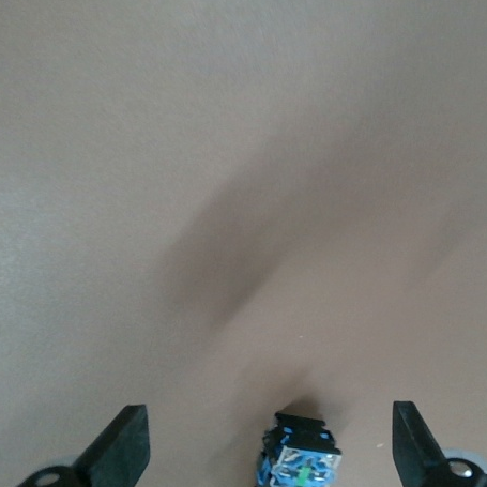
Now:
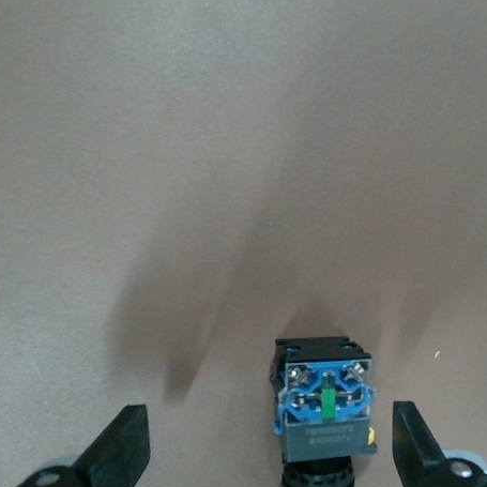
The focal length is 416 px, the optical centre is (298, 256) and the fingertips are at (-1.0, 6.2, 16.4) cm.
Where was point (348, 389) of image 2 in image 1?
[318, 469]
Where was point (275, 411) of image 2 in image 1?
[260, 463]
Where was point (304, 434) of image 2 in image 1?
out of view
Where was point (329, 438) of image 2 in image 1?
out of view
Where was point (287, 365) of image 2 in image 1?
[285, 448]
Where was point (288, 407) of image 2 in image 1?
[276, 474]
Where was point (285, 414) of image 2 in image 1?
[272, 477]
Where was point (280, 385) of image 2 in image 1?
[274, 457]
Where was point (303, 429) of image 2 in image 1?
out of view
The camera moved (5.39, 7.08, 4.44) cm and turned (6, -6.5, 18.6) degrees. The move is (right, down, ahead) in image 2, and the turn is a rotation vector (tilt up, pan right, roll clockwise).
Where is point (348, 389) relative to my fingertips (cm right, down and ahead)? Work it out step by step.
In image 1: (318, 469)
Lens distortion: small
With the camera's turn undone = (318, 469) rotated by (-6, 6.5, -18.6) degrees = (448, 505)
Parallax in y = 505 - 389 = 116 px
Pixels from centre = 505 - 256 = 249 px
Depth = (focal length * move down - pixels from centre * move ahead) / parallax = (416 * 7.08 - 249 * 4.44) / 116 = (2945.28 - 1105.56) / 116 = 1839.72 / 116 = 15.9 cm
Right of the camera = (x - centre x) * depth / focal length = (348 - 298) * 15.9 / 416 = 1.9 cm
Down from the camera = (y - centre y) * depth / focal length = (389 - 256) * 15.9 / 416 = 5.1 cm
From the fingertips = (right, down, depth) - fingertips = (1.9, 5.1, 15.9) - (-1.0, 6.2, 16.4) = (2.9, -1.1, -0.5) cm
Between the fingers? maybe
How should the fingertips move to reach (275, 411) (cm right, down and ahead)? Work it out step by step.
In image 1: (260, 463)
Lens distortion: small
With the camera's turn undone = (260, 463) rotated by (-6, 6.5, -18.6) degrees = (385, 515)
Parallax in x = 385 - 275 = 110 px
Pixels from centre = 385 - 298 = 87 px
Depth = (focal length * move right - pixels from centre * move ahead) / parallax = (416 * 5.39 - 87 * 4.44) / 110 = (2242.24 - 386.28) / 110 = 1855.96 / 110 = 16.9 cm
Right of the camera = (x - centre x) * depth / focal length = (275 - 298) * 16.9 / 416 = -0.9 cm
Down from the camera = (y - centre y) * depth / focal length = (411 - 256) * 16.9 / 416 = 6.3 cm
From the fingertips = (right, down, depth) - fingertips = (-0.9, 6.3, 16.9) - (-1.0, 6.2, 16.4) = (0.1, 0.1, 0.5) cm
Between the fingers? yes
